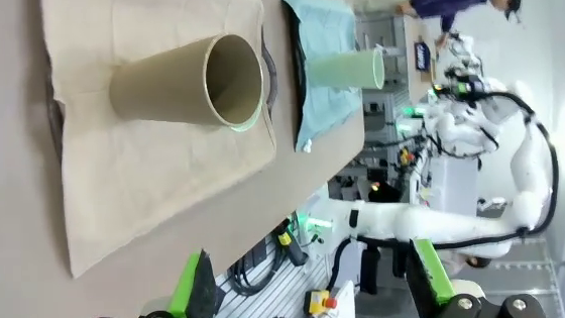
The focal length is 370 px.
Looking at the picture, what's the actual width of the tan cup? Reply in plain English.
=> Approximately 7.2 centimeters.
